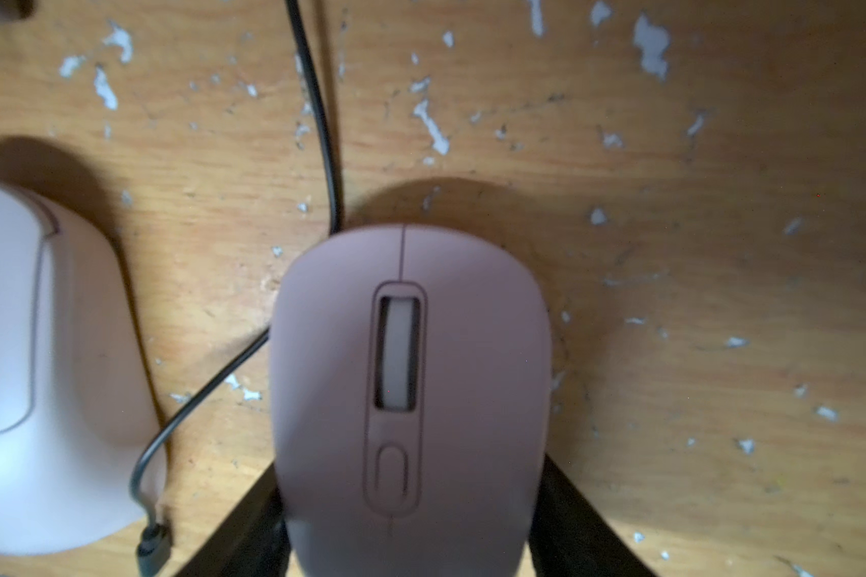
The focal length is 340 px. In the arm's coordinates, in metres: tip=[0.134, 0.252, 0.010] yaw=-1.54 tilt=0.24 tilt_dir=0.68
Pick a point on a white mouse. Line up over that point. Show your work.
White mouse: pixel (11, 362)
Where the gripper would land: (420, 449)
Offset right in the picture: about -0.087 m
Offset up in the picture: about 0.036 m
Picture right, in the arm's axes = (cos(yaw), sin(yaw)) = (cos(-1.54), sin(-1.54)) = (0.031, -1.000)
Picture up, in the arm's axes = (-sin(yaw), cos(yaw)) = (1.000, 0.031)
Move = offset right * picture right + offset up * picture up = -0.087 * (0.031, -1.000) + 0.036 * (1.000, 0.031) = (0.033, 0.088) m
New position = tip + move = (0.134, 0.252) + (0.033, 0.088) = (0.167, 0.340) m
Distance to move = sqrt(0.033^2 + 0.088^2) = 0.094 m
Lined up before the move (within 0.02 m)? 0.094 >= 0.02, so no
